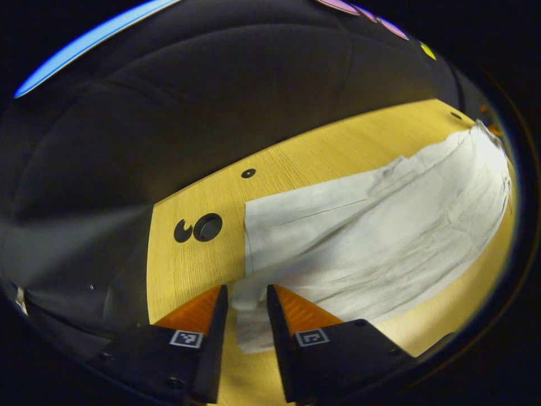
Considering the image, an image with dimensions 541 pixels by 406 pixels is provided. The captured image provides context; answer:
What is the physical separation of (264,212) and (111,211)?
1.136 ft

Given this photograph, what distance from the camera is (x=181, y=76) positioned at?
0.147 m

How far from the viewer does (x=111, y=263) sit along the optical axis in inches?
11.91

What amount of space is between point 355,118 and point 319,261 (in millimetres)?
388

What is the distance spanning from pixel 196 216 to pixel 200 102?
0.217 meters

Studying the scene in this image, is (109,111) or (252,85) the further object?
(252,85)

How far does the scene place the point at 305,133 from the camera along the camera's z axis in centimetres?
36.0

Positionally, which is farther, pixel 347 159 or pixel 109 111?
pixel 347 159

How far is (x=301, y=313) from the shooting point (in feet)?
0.284

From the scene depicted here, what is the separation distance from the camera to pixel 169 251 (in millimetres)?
265

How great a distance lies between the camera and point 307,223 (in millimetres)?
222

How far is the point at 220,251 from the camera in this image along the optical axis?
9.54 inches

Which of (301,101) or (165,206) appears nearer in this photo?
(301,101)

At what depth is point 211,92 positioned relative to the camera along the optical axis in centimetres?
18.9

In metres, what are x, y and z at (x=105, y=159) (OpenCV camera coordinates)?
(-0.256, -0.082, 0.187)

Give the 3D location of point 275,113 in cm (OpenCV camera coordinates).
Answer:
(1.3, -17.5, 27.5)

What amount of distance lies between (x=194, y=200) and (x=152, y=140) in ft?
0.524
